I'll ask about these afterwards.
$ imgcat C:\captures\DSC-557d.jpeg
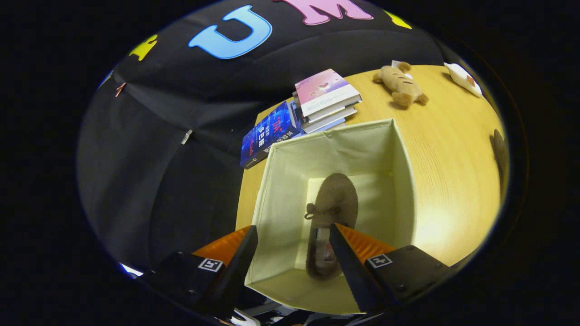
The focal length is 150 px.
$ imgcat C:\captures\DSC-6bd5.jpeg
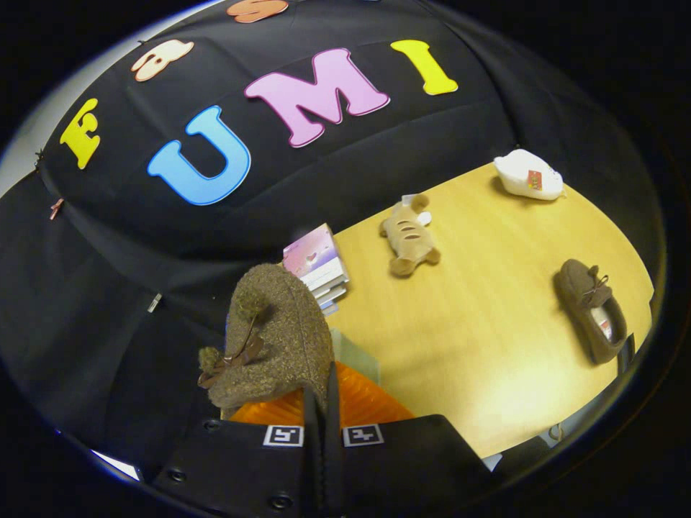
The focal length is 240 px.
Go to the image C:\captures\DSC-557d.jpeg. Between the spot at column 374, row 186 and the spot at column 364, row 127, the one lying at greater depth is the spot at column 374, row 186.
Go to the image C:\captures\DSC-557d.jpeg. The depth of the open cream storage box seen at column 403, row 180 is 15.5 centimeters.
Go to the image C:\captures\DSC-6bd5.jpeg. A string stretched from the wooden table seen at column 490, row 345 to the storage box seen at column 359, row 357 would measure 22.9 centimeters.
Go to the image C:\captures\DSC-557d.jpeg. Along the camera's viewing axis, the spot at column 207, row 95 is 60.2 centimeters out.
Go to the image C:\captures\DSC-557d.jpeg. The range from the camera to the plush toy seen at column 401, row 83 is 26.3 centimeters.
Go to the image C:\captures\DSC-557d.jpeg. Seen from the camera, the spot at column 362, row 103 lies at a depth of 40.1 centimeters.
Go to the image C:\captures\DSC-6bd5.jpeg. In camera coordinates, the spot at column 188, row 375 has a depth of 72.7 centimeters.
